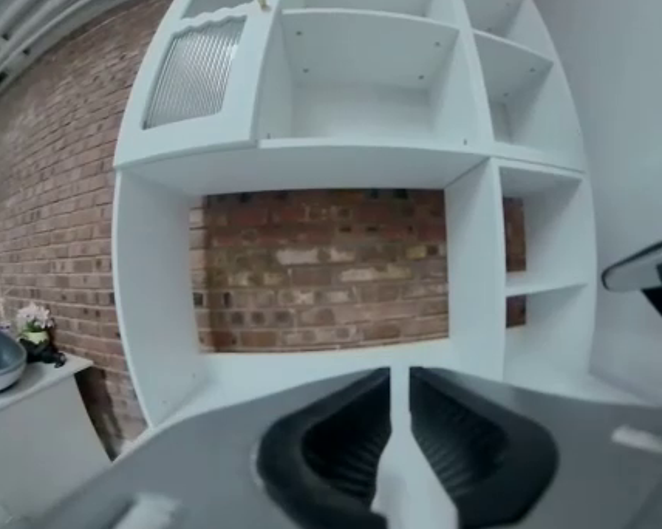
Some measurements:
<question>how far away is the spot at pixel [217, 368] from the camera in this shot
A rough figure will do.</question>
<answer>62cm</answer>
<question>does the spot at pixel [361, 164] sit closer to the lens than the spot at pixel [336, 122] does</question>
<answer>yes</answer>
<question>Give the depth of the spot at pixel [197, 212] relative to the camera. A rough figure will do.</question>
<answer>68cm</answer>
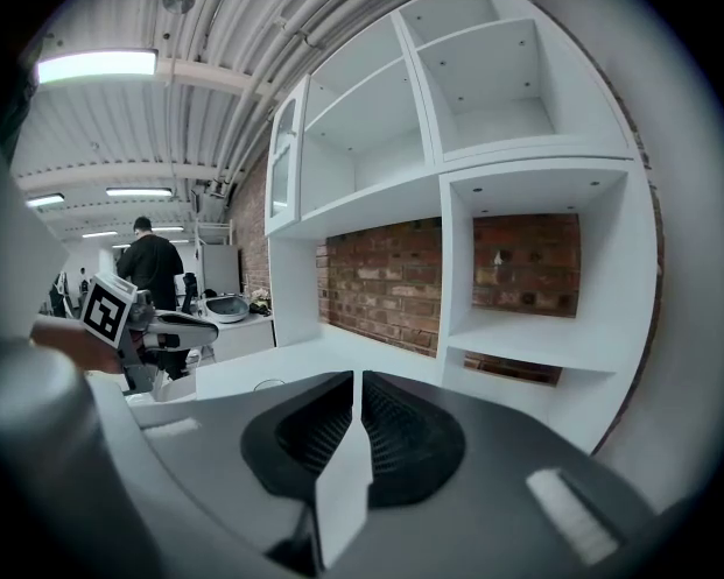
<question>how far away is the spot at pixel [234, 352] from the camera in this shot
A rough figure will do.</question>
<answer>109cm</answer>
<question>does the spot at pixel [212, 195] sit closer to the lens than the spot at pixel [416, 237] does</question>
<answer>no</answer>
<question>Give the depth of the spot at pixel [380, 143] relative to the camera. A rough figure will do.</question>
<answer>53cm</answer>
